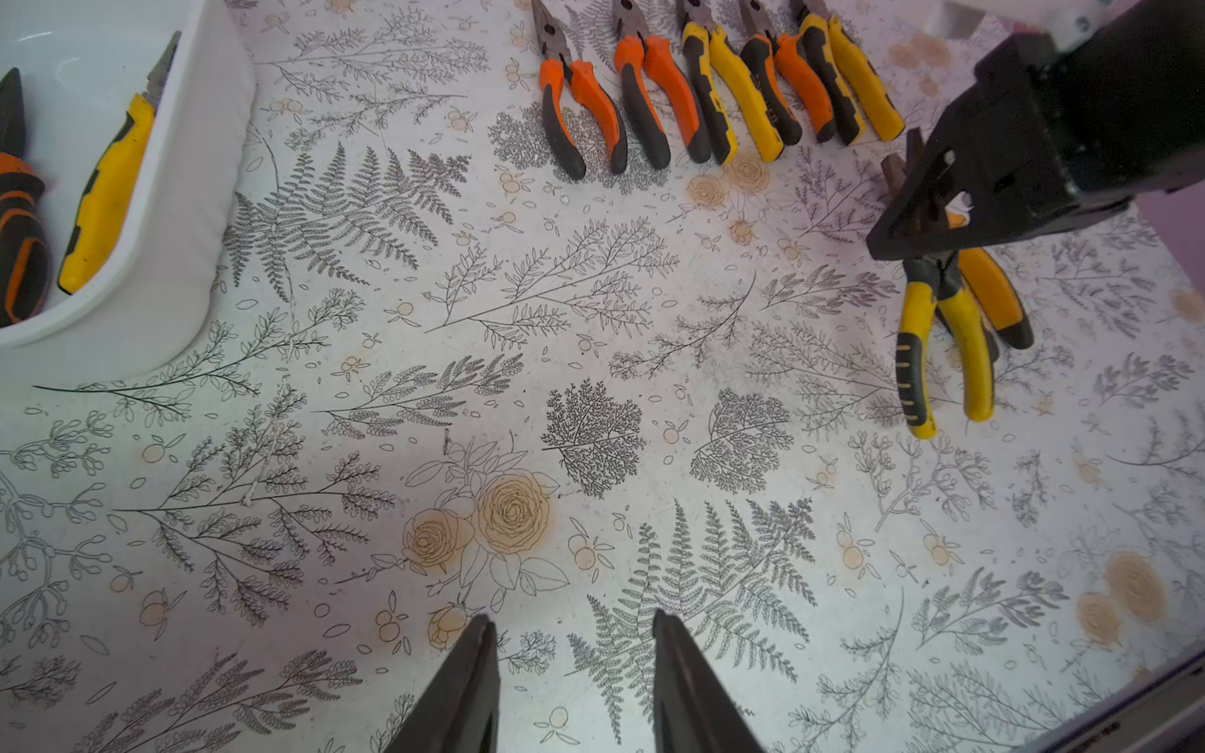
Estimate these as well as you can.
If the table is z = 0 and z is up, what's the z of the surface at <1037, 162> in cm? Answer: around 12.2 centimetres
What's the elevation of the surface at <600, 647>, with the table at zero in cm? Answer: around 0.0 centimetres
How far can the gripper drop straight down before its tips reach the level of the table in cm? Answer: around 11.5 centimetres
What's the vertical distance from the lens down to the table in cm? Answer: around 22.1 centimetres
